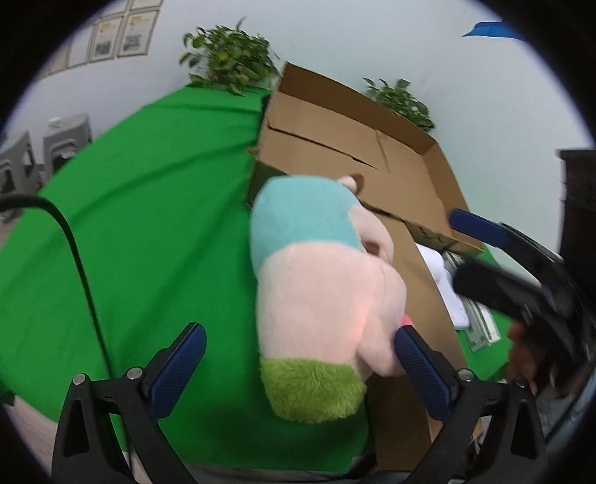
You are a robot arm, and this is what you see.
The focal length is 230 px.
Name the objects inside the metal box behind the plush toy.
The box behind the plush toy is cardboard, not metal, and no objects can be seen inside it.

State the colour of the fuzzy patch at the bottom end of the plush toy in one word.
Green

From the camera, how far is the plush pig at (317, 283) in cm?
10.3 cm

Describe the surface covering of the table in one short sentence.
The table is covered with a green cloth.

